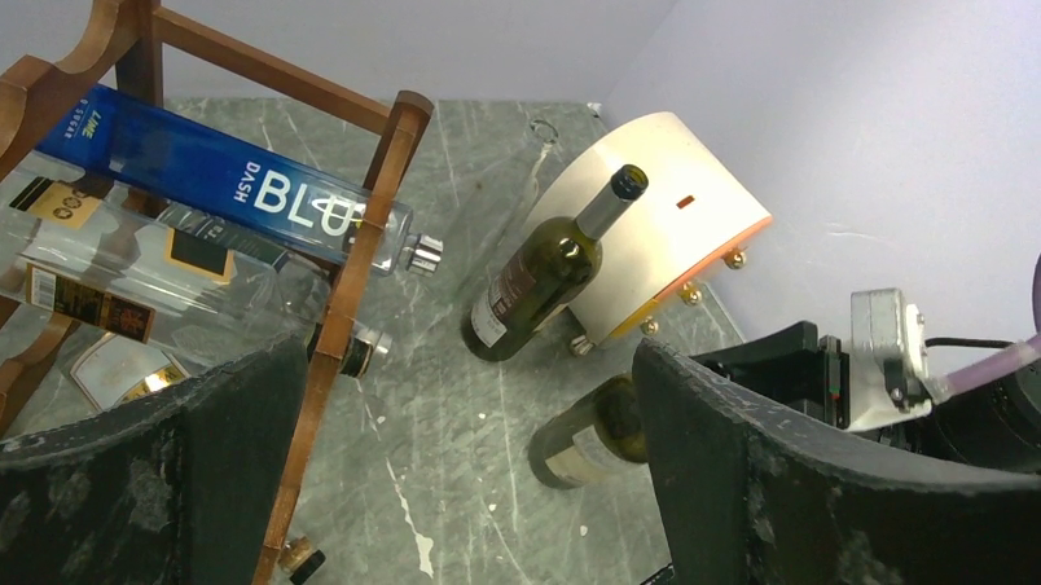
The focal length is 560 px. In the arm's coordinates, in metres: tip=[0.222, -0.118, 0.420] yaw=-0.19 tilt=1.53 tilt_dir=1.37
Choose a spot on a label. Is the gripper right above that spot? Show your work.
Label: at (58, 294)
Where the gripper would land: (270, 574)
Gap right in the picture ≈ -0.175 m
Gap up in the picture ≈ 0.116 m
Picture right, in the arm's axes = (cos(yaw), sin(yaw)) = (cos(-0.19), sin(-0.19)) = (0.982, -0.189)
Picture up, in the arm's axes = (-sin(yaw), cos(yaw)) = (0.189, 0.982)
Move = gap right · picture right + gap up · picture up = -0.175 · (0.982, -0.189) + 0.116 · (0.189, 0.982) = (-0.150, 0.147) m
Goal = tip + move = (0.222, -0.118) + (-0.150, 0.147) = (0.072, 0.029) m
Distance to move = √((-0.150)² + 0.147²) = 0.210 m
Lined up (within 0.02 m)? 0.210 ≥ 0.02, so no
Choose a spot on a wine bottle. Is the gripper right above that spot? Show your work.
Wine bottle: at (550, 268)
Where the gripper would land: (270, 574)
Gap right in the picture ≈ 0.168 m
Gap up in the picture ≈ 0.240 m
Picture right, in the arm's axes = (cos(yaw), sin(yaw)) = (cos(-0.19), sin(-0.19)) = (0.982, -0.189)
Picture up, in the arm's axes = (-sin(yaw), cos(yaw)) = (0.189, 0.982)
Move = gap right · picture right + gap up · picture up = 0.168 · (0.982, -0.189) + 0.240 · (0.189, 0.982) = (0.210, 0.204) m
Goal = tip + move = (0.222, -0.118) + (0.210, 0.204) = (0.432, 0.086) m
Distance to move = √(0.210² + 0.204²) = 0.293 m
Lined up (within 0.02 m)? 0.293 ≥ 0.02, so no
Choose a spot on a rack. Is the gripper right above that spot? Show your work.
Rack: at (135, 25)
Where the gripper would land: (270, 574)
Gap right in the picture ≈ -0.193 m
Gap up in the picture ≈ 0.292 m
Picture right, in the arm's axes = (cos(yaw), sin(yaw)) = (cos(-0.19), sin(-0.19)) = (0.982, -0.189)
Picture up, in the arm's axes = (-sin(yaw), cos(yaw)) = (0.189, 0.982)
Move = gap right · picture right + gap up · picture up = -0.193 · (0.982, -0.189) + 0.292 · (0.189, 0.982) = (-0.134, 0.323) m
Goal = tip + move = (0.222, -0.118) + (-0.134, 0.323) = (0.088, 0.205) m
Distance to move = √((-0.134)² + 0.323²) = 0.350 m
Lined up (within 0.02 m)? 0.350 ≥ 0.02, so no
